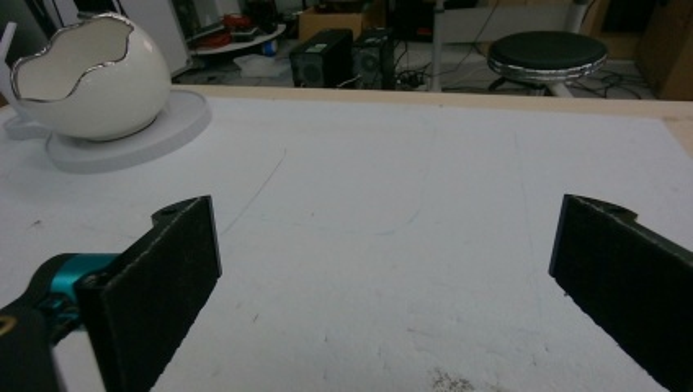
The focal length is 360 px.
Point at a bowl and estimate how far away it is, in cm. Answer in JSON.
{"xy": [87, 77], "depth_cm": 30.2}
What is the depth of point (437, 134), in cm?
33.5
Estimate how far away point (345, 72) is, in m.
1.946
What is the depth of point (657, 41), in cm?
196.3
